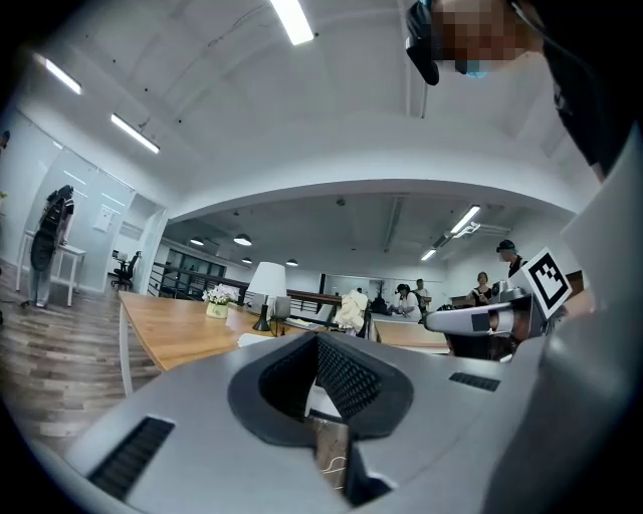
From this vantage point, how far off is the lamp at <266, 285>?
28.2 in.
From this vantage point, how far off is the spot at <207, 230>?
201.0 in.
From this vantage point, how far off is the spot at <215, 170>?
102.9 in.
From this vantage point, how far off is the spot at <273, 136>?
86.7 in.
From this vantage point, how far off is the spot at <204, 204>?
92.5 in.
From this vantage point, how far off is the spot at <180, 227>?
171.7 in.
